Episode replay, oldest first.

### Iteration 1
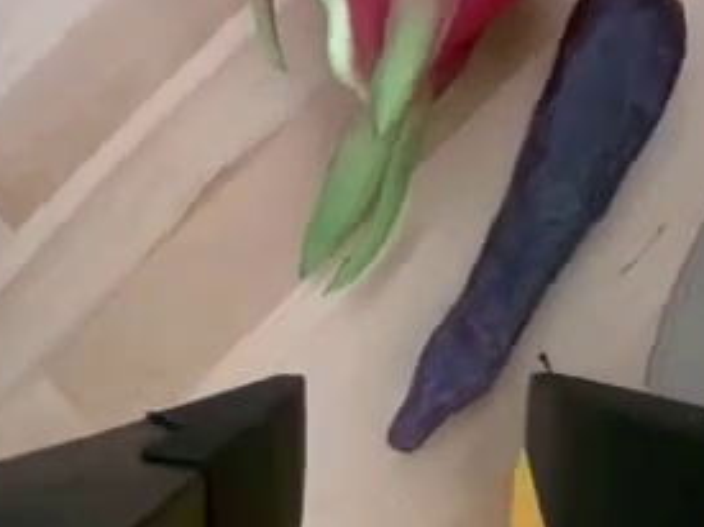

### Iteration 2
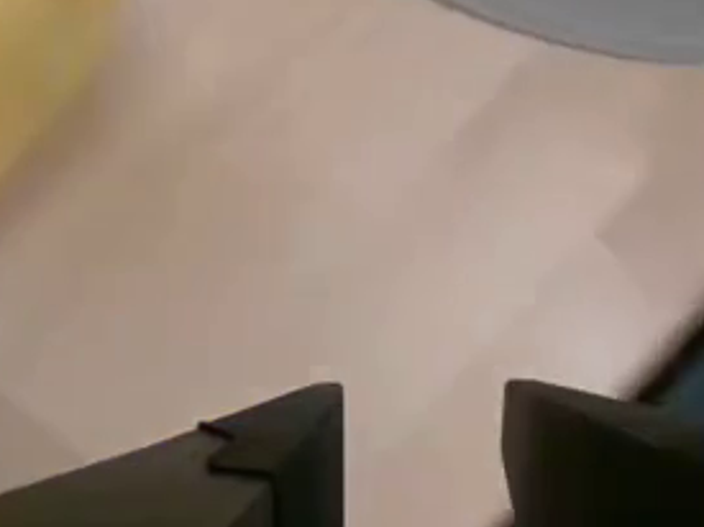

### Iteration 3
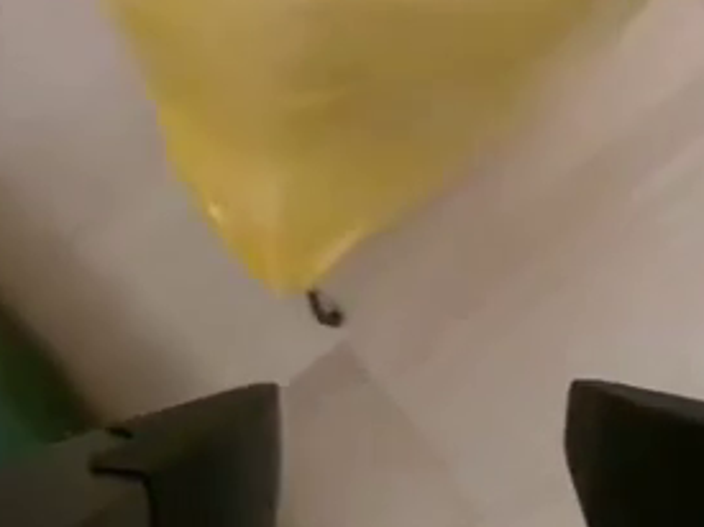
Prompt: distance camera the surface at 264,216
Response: approximately 159mm

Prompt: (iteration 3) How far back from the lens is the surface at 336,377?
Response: approximately 170mm

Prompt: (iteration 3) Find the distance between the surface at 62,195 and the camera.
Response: approximately 170mm

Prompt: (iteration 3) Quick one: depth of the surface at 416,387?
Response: approximately 169mm

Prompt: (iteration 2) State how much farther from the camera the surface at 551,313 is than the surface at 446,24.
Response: approximately 32mm

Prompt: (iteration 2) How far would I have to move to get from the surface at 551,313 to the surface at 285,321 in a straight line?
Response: approximately 77mm

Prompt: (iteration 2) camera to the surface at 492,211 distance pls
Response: approximately 218mm

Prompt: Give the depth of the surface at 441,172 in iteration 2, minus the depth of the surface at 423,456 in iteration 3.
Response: 37mm

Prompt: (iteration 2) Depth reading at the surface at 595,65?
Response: approximately 217mm

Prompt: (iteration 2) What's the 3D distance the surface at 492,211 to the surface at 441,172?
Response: approximately 19mm

